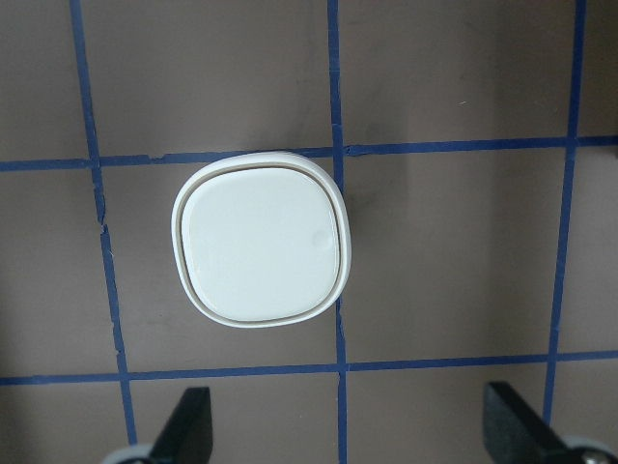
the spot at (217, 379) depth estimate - 50.0 cm
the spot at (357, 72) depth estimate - 43.0 cm
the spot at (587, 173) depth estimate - 45.5 cm
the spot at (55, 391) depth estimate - 50.0 cm
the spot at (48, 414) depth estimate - 50.6 cm
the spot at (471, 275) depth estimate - 47.8 cm
